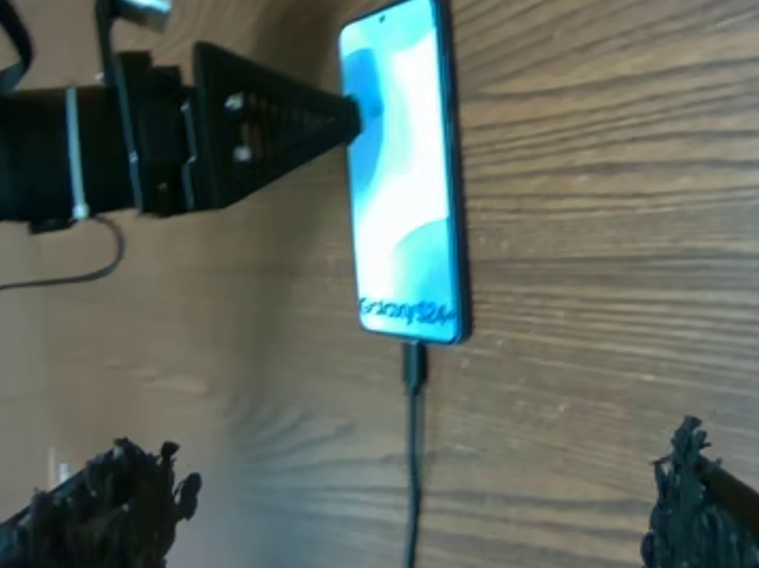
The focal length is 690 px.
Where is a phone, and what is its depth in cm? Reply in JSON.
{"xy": [396, 41], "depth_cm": 32.5}
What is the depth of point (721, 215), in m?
0.226
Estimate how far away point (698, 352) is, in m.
0.237
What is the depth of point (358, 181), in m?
0.359
